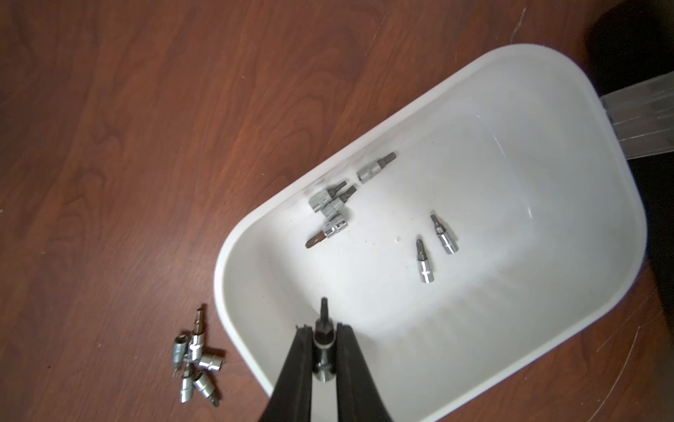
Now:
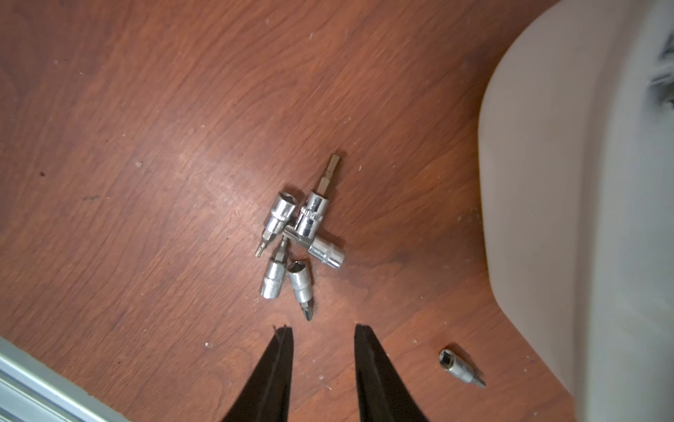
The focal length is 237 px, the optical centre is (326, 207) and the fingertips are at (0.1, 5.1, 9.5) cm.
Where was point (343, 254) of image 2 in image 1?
[223, 359]
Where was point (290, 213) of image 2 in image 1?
[185, 348]
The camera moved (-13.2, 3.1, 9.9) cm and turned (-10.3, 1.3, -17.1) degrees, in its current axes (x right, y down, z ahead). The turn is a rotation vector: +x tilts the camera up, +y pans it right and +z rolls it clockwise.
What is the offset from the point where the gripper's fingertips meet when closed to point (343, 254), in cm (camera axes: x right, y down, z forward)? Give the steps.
Same point in image 1: (223, 359)
Lens distortion: small
Corrected for the turn = (223, 359) rotated by (10.3, -1.3, 17.1) degrees = (194, 273)
Parallax in x = 194 - 343 = -149 px
Pixels from centre = 194 - 326 = -132 px
Depth = (focal length * move right - pixels from centre * move ahead) / parallax = (237 * (-13.2) - (-132) * 9.9) / (-149) = (-3128.4 - (-1306.8)) / (-149) = -1821.6 / (-149) = 12.2 cm
Right of the camera ~ 0.9 cm
Down from the camera ~ 2.2 cm
Offset = (right, down, depth) - fingertips = (0.9, 2.2, 12.2) - (0.1, 5.1, 9.5) = (0.8, -2.9, 2.7) cm
Would the fingertips close on that exact spot? no
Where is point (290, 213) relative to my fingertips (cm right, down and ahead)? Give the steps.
Same point in image 1: (185, 348)
Lens distortion: small
Corrected for the turn = (185, 348) rotated by (10.3, -1.3, 17.1) degrees = (160, 253)
Parallax in x = 160 - 290 = -130 px
Pixels from centre = 160 - 326 = -166 px
Depth = (focal length * move right - pixels from centre * move ahead) / parallax = (237 * (-13.2) - (-166) * 9.9) / (-130) = (-3128.4 - (-1643.4)) / (-130) = -1485 / (-130) = 11.4 cm
Right of the camera = (x - centre x) * depth / focal length = (290 - 326) * 11.4 / 237 = -1.7 cm
Down from the camera = (y - centre y) * depth / focal length = (213 - 207) * 11.4 / 237 = 0.3 cm
Offset = (right, down, depth) - fingertips = (-1.7, 0.3, 11.4) - (0.1, 5.1, 9.5) = (-1.8, -4.8, 1.9) cm
Would the fingertips close on that exact spot? no
